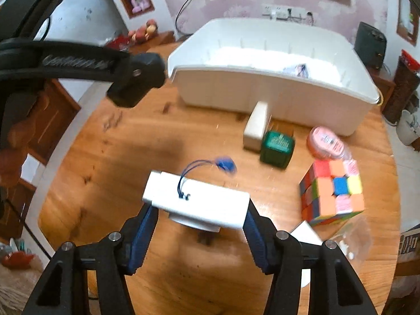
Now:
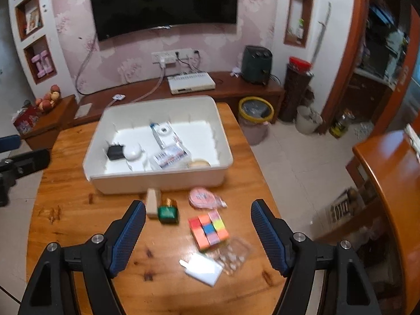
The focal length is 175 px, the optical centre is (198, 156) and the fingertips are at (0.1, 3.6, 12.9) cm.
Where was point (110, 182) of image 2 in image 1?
[202, 80]
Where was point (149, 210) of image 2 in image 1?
[250, 131]
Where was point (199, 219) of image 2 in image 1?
[329, 165]
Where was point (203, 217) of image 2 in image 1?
[334, 165]
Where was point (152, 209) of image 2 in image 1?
[256, 131]
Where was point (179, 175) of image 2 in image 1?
[309, 92]
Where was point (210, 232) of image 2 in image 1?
[340, 192]
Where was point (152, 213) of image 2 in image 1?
[254, 137]
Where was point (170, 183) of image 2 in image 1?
[290, 104]
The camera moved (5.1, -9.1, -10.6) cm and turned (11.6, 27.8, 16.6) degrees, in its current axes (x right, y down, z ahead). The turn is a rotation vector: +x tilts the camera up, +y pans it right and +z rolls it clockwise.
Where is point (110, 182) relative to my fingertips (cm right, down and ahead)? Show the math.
Same point in image 1: (202, 80)
Lens distortion: too large to triangulate
Depth by eye: about 31.1 cm
Right of the camera: about -17.4 cm
Down from the camera: about 5.1 cm
Offset = (right, down, depth) - fingertips = (-17.4, 5.1, 31.1) - (0.1, 3.6, 12.9) = (-17.5, 1.5, 18.2) cm
Would closing now pinch that exact spot? no
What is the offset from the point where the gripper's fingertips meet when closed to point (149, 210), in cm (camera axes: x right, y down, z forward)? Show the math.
Same point in image 1: (250, 131)
Lens distortion: too large to triangulate
Depth by eye: about 30.6 cm
Right of the camera: about -9.3 cm
Down from the camera: about 10.2 cm
Offset = (right, down, depth) - fingertips = (-9.3, 10.2, 30.6) - (0.1, 3.6, 12.9) = (-9.4, 6.6, 17.7) cm
Would closing now pinch that exact spot? no
